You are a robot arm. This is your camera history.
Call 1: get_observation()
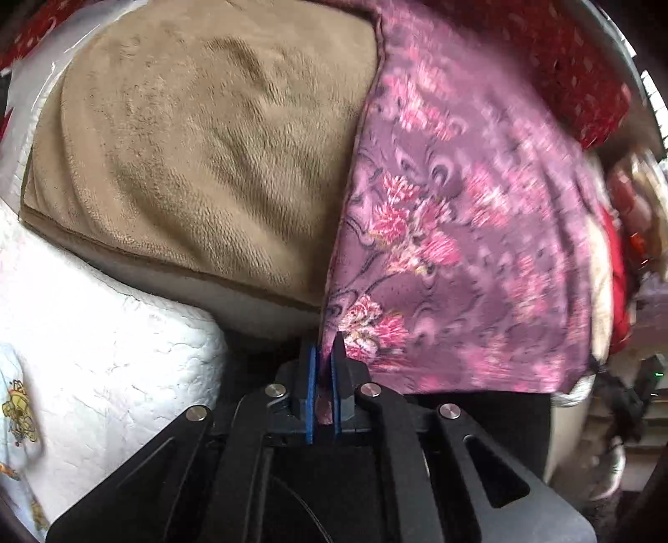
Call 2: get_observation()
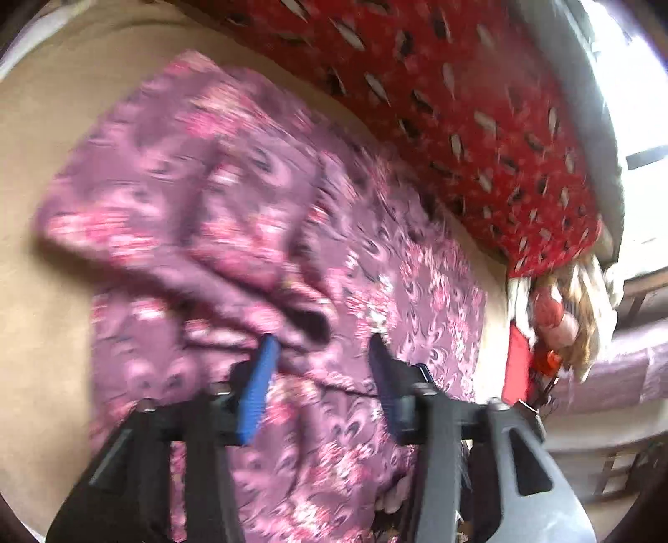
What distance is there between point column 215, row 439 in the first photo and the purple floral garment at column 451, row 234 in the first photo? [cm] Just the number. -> 14.9
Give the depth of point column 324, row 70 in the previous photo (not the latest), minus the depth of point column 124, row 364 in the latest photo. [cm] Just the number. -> 3.5
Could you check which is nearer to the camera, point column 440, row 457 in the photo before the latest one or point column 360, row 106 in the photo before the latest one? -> point column 440, row 457 in the photo before the latest one
